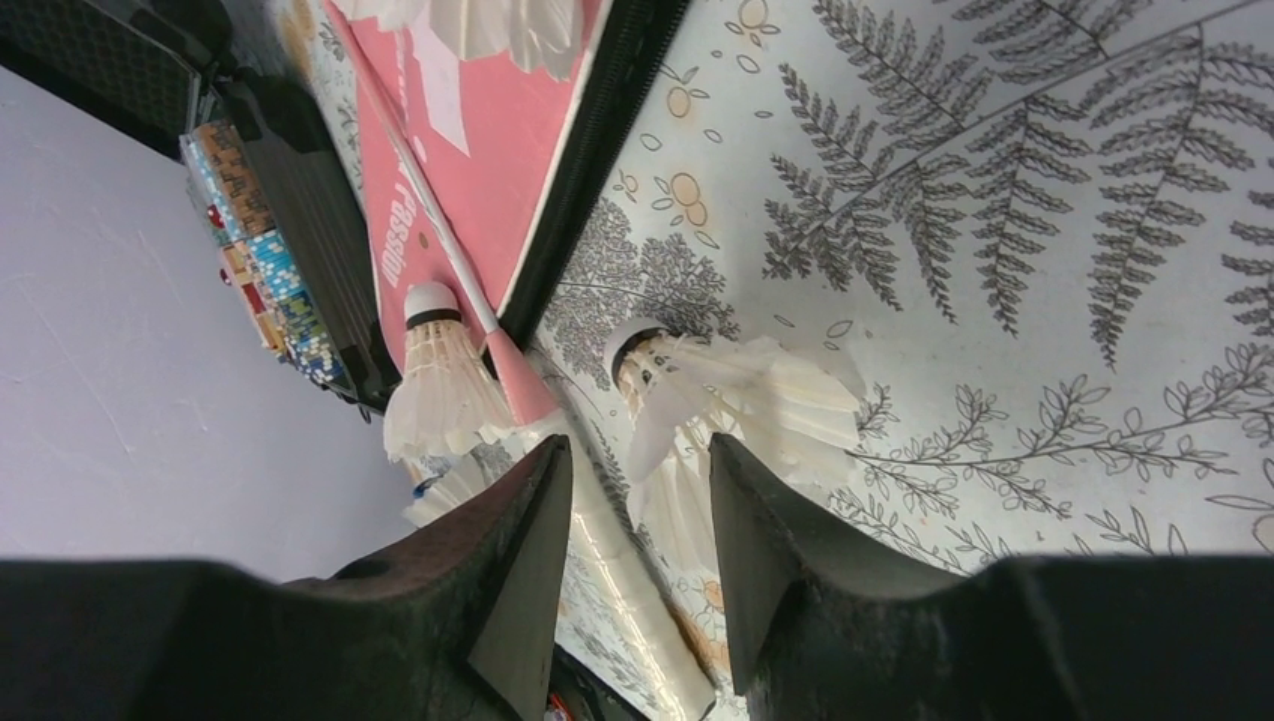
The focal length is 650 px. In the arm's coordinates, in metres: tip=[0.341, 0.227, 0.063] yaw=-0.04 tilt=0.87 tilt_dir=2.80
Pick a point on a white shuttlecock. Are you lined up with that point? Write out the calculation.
White shuttlecock: at (448, 409)
Where the gripper would land, going straight down: (793, 353)
Offset right in the picture: about -0.145 m
Offset up in the picture: about -0.086 m
Picture right, in the arm's axes = (cos(yaw), sin(yaw)) = (cos(-0.04), sin(-0.04)) = (0.999, -0.040)
Picture up, in the arm's axes = (-sin(yaw), cos(yaw)) = (0.040, 0.999)
Move = offset right * picture right + offset up * picture up = -0.145 * (0.999, -0.040) + (-0.086) * (0.040, 0.999) = (-0.148, -0.080) m
New position = tip + move = (0.341, 0.227) + (-0.148, -0.080) = (0.193, 0.147) m
Length of the move = sqrt((-0.148)^2 + (-0.080)^2) = 0.168 m
Lined up (within 0.02 m)? 0.168 >= 0.02, so no
